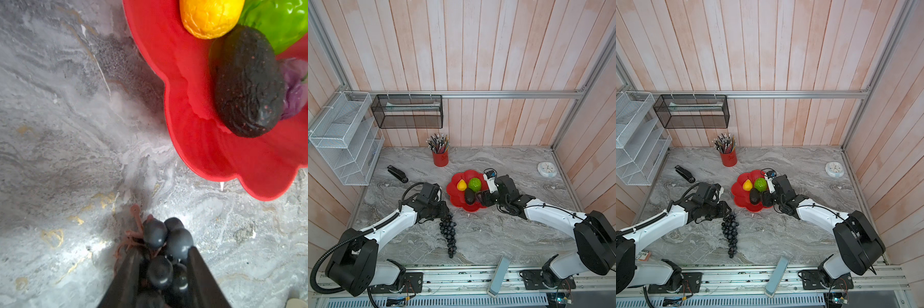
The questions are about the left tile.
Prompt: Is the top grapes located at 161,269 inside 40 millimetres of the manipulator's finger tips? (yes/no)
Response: yes

